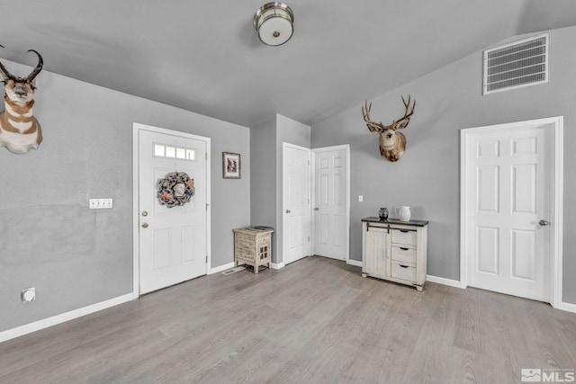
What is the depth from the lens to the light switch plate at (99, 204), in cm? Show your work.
Edge pixels: (88, 203), (113, 203)
Physical span parallel to the image plane ≈ 26.8 cm
Span in pixels = 113 - 88 = 25 px
Focal length ≈ 250 px
Depth = focal length · physical span / span in pixels = 250 · 26.8 / 25 = 268.0 cm
